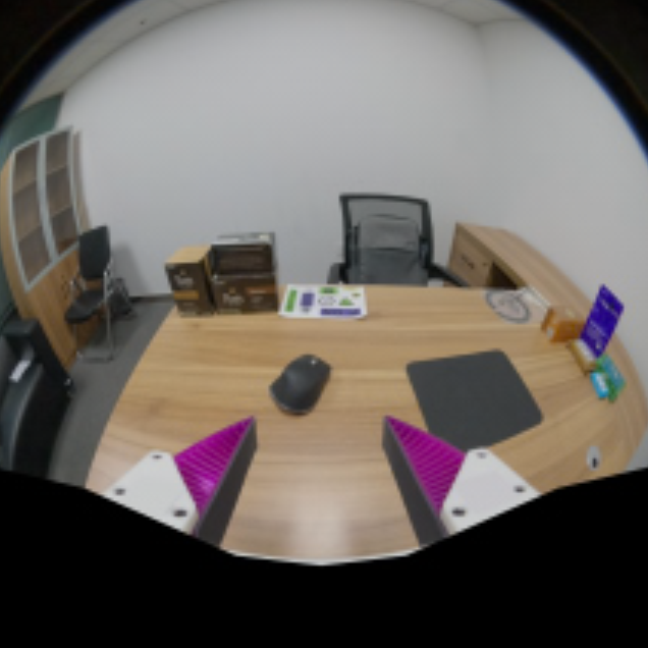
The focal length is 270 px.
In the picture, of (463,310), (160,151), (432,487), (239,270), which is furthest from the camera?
(160,151)

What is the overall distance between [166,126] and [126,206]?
70.1 cm

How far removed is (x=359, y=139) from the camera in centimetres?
133.6

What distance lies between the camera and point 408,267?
103.6 cm

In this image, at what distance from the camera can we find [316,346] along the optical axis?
20.57 inches

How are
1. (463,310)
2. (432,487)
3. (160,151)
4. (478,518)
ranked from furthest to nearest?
(160,151)
(463,310)
(432,487)
(478,518)

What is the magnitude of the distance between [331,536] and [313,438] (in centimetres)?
15.2

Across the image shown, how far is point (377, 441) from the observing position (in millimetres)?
362

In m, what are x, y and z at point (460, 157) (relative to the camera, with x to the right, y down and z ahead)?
(0.912, -1.110, 1.348)

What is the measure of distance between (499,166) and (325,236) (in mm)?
1393

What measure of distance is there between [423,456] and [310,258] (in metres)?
1.80

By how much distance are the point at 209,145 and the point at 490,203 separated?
197.8 cm

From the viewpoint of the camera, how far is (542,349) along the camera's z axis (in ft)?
1.64

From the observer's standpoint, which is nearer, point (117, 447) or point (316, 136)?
point (117, 447)

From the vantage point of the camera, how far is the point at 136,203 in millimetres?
1482

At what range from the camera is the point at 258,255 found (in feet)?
1.74

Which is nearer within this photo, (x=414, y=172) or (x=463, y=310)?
(x=463, y=310)

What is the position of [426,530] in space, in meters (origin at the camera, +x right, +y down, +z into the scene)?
(0.038, 0.075, 0.069)

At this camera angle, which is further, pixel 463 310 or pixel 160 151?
pixel 160 151

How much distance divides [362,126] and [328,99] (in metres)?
0.28

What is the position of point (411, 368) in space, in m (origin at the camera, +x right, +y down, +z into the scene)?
(0.162, 0.082, 0.475)

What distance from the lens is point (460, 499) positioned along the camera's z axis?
68 mm

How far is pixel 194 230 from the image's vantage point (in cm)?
167.1
